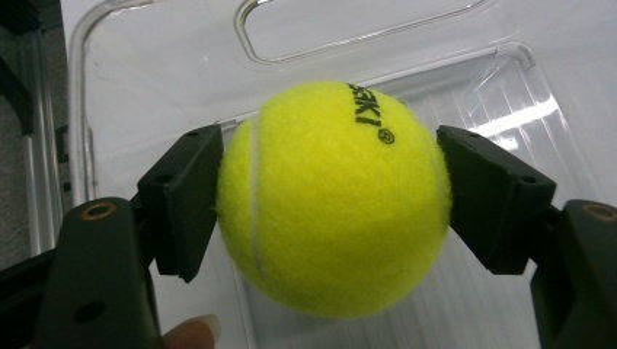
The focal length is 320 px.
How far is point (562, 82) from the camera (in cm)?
13.3
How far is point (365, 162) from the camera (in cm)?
7.7
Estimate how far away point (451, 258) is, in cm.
12.2
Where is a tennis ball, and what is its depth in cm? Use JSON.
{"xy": [332, 207], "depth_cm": 7.5}
